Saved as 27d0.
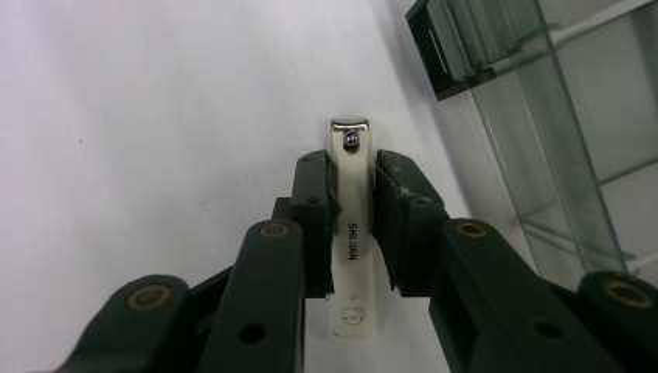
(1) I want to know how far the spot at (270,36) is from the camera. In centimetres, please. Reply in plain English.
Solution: The depth is 10.2 centimetres.
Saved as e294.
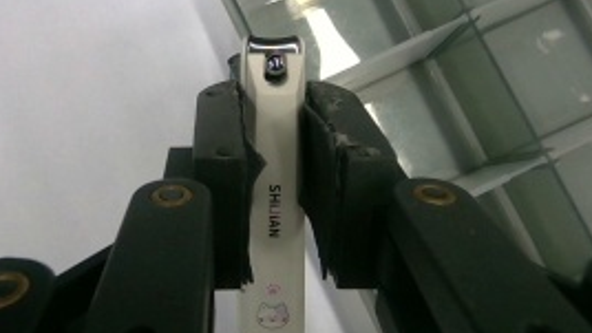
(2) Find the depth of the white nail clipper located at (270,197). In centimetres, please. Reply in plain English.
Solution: About 10.1 centimetres.
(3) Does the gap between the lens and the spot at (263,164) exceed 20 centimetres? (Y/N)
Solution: N
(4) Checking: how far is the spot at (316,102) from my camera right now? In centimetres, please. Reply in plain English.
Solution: 9.8 centimetres.
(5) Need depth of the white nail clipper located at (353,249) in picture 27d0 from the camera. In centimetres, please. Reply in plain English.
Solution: It's roughly 9.2 centimetres from the lens.
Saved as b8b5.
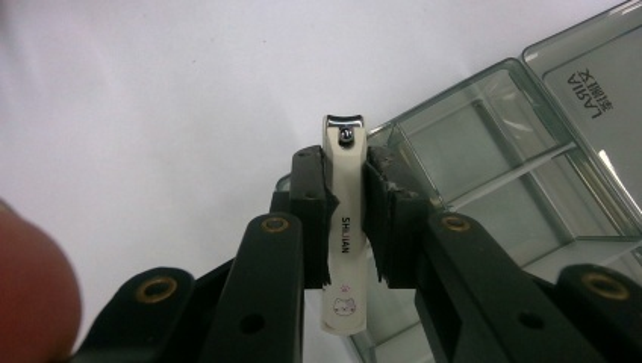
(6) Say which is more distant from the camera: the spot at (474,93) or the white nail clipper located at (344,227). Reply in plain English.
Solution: The spot at (474,93).
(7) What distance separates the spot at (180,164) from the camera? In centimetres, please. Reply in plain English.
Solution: Approximately 20.5 centimetres.
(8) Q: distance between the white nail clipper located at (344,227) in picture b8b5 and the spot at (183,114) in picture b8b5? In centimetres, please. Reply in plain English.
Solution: It comes to 15.6 centimetres.
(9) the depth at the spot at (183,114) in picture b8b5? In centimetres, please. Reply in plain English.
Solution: Its depth is about 21.0 centimetres.
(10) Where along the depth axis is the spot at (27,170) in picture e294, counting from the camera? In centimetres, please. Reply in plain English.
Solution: 18.2 centimetres.
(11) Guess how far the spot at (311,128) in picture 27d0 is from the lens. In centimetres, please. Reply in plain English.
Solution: The depth is 10.6 centimetres.
